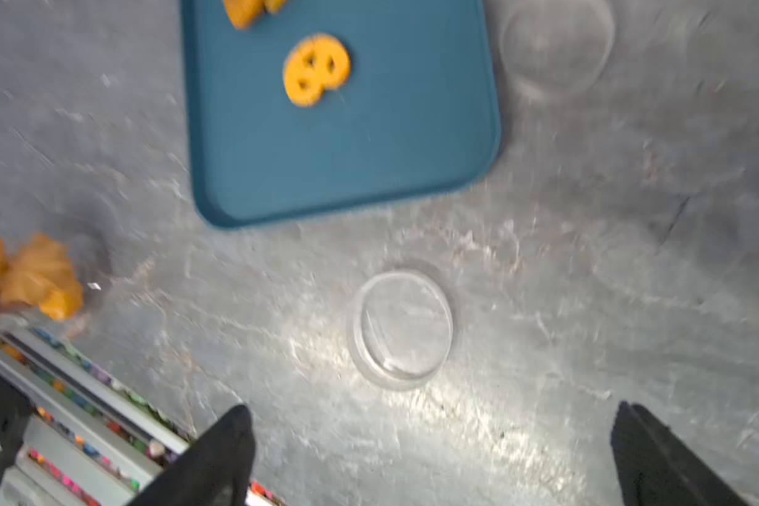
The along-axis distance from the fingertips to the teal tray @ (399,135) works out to 195 millimetres.
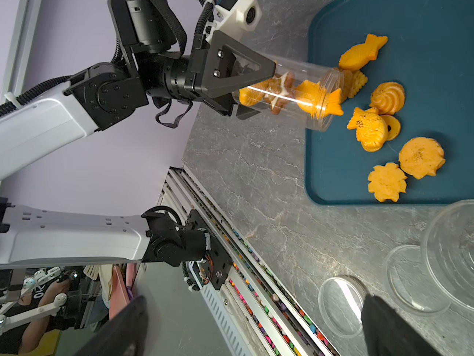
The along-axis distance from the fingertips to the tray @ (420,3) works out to 303 millimetres.
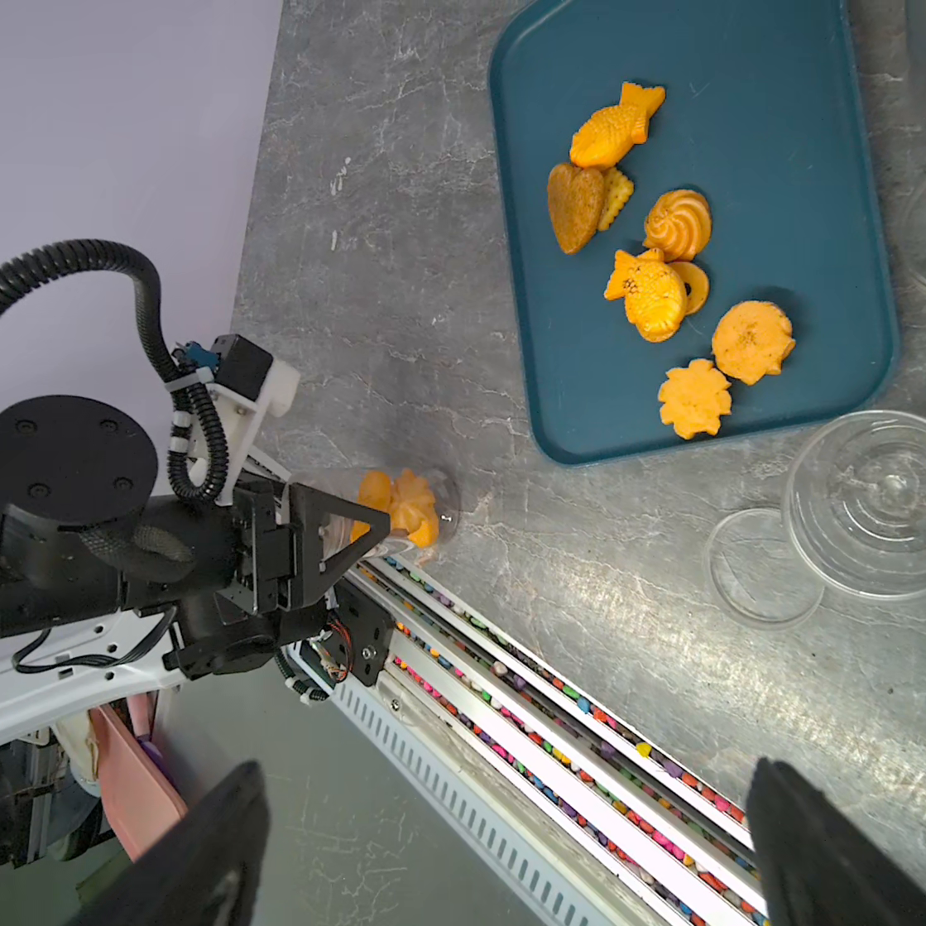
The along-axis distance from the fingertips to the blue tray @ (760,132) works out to 304 millimetres.
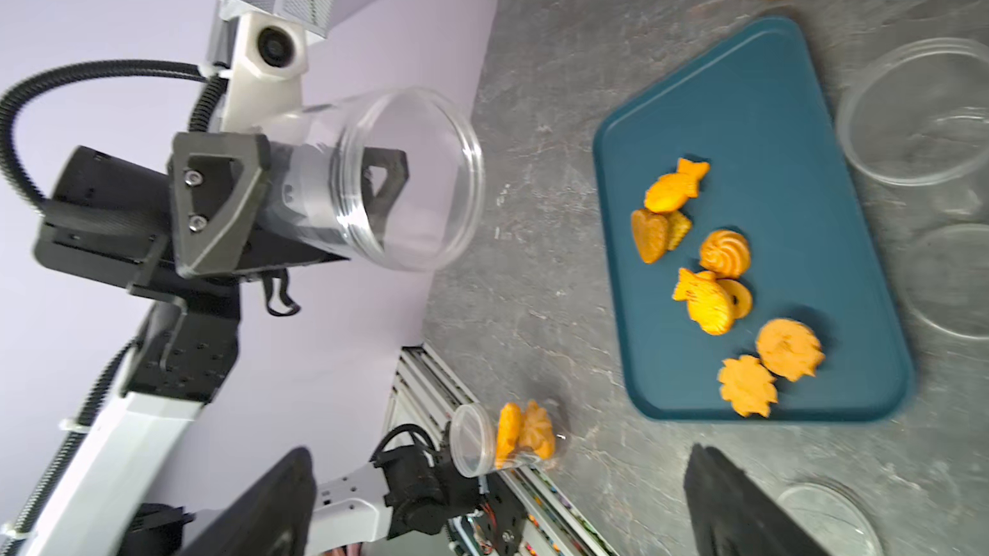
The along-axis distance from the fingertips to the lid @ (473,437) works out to 239 millimetres.
